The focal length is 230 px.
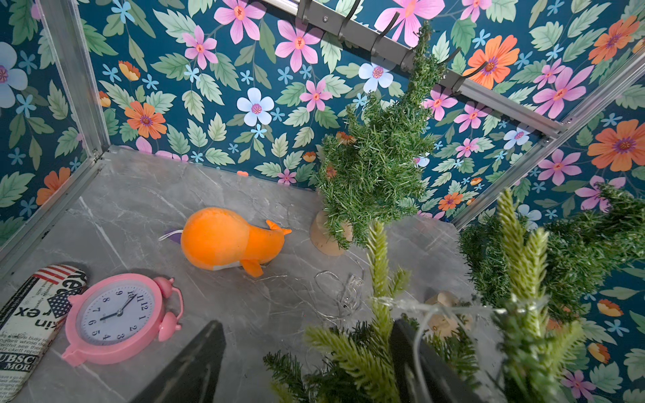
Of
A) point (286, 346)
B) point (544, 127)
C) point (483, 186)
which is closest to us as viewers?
point (286, 346)

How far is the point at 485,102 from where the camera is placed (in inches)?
22.59

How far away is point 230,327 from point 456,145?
29.18 inches

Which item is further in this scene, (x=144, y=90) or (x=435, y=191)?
(x=435, y=191)

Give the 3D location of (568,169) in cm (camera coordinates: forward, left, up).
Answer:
(64.6, -73.7, 9.2)

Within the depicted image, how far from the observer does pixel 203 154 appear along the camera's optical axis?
1.998 ft

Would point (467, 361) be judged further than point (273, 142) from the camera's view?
No

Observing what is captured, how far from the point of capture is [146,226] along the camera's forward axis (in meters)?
0.45

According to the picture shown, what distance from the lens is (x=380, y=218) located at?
0.44 meters

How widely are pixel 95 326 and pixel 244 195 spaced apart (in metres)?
0.36

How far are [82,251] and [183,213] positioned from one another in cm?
16.7

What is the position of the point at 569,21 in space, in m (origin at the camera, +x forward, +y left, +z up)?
(0.484, -0.553, 0.364)

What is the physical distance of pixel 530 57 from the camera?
1.722 feet

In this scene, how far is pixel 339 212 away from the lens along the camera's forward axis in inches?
17.06

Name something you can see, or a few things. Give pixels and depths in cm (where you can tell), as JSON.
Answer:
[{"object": "loose coil", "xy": [346, 293], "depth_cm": 50.6}, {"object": "newsprint case", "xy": [32, 314]}]

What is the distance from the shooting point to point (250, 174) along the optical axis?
671 millimetres

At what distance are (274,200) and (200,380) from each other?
1.839 feet

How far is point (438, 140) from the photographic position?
2.179ft
